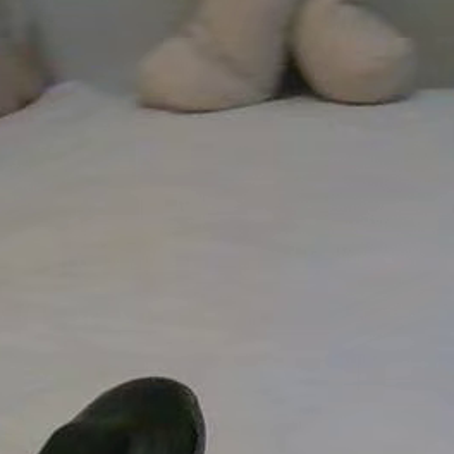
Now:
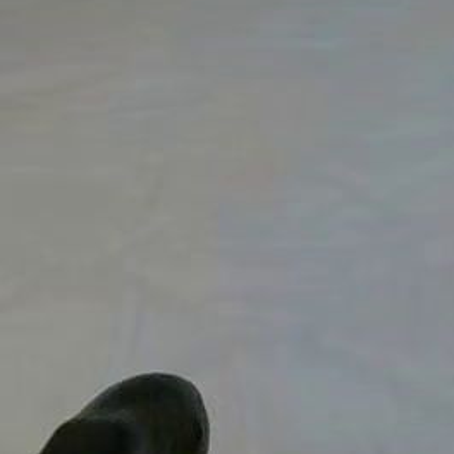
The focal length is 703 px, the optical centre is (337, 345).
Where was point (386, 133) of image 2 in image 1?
out of view
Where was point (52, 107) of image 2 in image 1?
[440, 296]
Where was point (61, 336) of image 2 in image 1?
out of view
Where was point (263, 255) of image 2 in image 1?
out of view
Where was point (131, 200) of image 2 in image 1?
out of view
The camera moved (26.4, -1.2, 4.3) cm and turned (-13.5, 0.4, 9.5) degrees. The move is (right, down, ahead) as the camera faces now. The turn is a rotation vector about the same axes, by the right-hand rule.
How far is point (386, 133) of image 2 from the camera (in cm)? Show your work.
In image 1: out of view, so can't triangulate
Depth: about 39.5 cm
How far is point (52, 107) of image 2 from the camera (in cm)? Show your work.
In image 1: (440, 296)
Lens distortion: small
Without the rotation = (440, 296) rotated by (13.5, -0.4, -9.5) degrees = (416, 107)
Shift in x = 416 - 52 = 364 px
Pixels from centre = 416 - 337 = 79 px
Depth = (focal length * move right - pixels from centre * move ahead) / shift = (703 * 26.4 - 79 * 4.3) / 364 = (18559.2 - 339.7) / 364 = 18219.5 / 364 = 50.1 cm
